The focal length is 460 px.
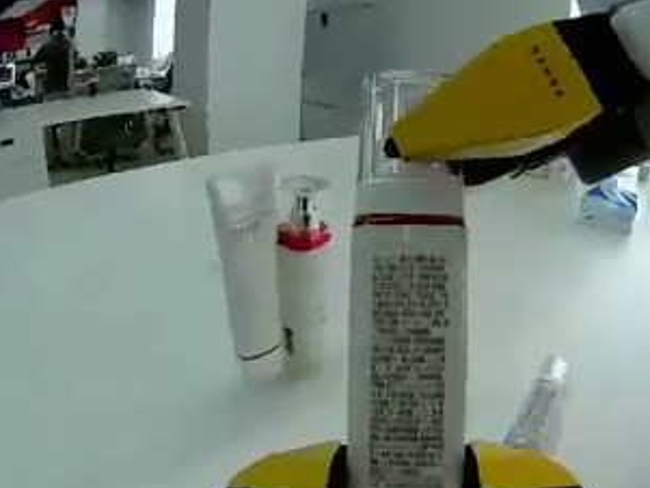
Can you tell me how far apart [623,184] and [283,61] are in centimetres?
225.7

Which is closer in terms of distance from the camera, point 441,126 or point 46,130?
point 441,126

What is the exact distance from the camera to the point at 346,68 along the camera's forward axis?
3390 mm

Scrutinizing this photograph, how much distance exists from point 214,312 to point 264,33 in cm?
251.9

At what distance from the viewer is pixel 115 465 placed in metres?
0.28

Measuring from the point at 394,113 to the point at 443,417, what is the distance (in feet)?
0.25

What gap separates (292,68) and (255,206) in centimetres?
269.7

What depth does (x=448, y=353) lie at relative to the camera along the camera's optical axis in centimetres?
9.7

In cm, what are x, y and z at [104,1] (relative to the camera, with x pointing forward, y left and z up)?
(515.1, 318.5, 326.6)

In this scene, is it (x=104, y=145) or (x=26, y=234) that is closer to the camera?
(x=26, y=234)

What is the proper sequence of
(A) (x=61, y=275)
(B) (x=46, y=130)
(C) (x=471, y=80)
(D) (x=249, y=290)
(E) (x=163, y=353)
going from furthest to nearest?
1. (B) (x=46, y=130)
2. (A) (x=61, y=275)
3. (E) (x=163, y=353)
4. (D) (x=249, y=290)
5. (C) (x=471, y=80)

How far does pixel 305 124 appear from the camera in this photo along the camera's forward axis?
3852 mm

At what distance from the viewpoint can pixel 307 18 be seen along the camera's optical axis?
353.5 cm

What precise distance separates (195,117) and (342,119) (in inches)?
50.70

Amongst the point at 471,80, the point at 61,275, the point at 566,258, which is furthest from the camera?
the point at 566,258

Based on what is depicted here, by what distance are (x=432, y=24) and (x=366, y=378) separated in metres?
3.10

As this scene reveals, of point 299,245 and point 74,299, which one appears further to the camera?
point 74,299

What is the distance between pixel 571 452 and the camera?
290 mm

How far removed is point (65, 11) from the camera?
16.706 feet

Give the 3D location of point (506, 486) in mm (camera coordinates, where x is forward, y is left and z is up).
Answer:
(79, -36, -51)

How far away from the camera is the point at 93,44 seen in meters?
5.28

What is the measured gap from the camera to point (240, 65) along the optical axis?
2.59m

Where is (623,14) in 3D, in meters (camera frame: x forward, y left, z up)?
(0.089, -0.075, 0.061)
